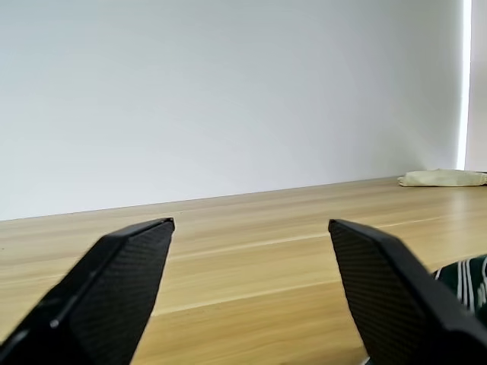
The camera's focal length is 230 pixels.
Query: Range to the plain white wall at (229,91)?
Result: 57.4cm
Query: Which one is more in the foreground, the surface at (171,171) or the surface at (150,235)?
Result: the surface at (150,235)
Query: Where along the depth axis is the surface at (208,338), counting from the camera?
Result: 16.7cm
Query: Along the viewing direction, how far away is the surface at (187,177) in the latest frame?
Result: 60.4cm
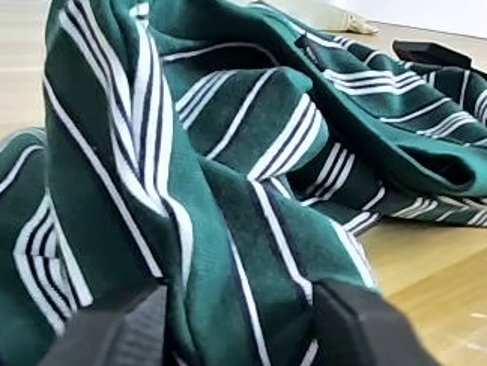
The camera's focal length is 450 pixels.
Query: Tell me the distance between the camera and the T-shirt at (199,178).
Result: 10.1cm
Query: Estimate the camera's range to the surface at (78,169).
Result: 9.9cm
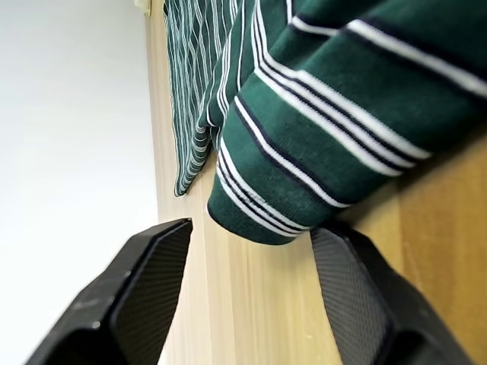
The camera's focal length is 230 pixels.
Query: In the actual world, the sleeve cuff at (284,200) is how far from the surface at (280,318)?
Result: 8.8cm
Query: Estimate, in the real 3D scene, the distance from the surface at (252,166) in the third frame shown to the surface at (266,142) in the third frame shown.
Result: 1.1cm
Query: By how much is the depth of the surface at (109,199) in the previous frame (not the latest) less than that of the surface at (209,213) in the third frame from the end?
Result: 38.3cm
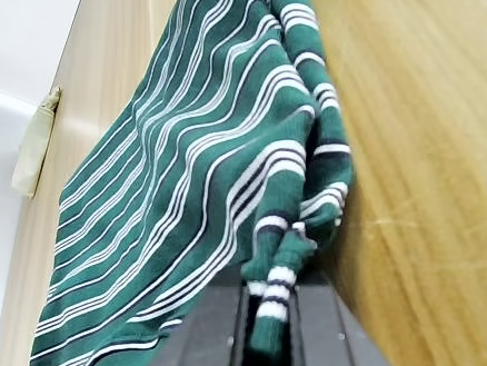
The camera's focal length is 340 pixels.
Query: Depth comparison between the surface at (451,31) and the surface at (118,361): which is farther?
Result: the surface at (118,361)
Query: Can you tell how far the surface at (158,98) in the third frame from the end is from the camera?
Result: 10.2cm
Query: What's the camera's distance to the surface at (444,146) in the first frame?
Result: 76.6cm
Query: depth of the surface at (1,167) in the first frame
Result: 52.0cm
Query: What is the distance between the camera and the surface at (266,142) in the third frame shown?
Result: 8.1cm
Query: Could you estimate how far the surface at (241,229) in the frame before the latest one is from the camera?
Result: 10.5cm
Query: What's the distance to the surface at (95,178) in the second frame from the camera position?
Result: 9.7cm
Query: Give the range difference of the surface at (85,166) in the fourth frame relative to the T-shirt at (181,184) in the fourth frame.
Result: 14.8cm
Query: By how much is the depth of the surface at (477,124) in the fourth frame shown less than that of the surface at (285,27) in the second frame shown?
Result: 9.5cm
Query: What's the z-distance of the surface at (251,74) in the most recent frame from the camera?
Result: 12.1cm
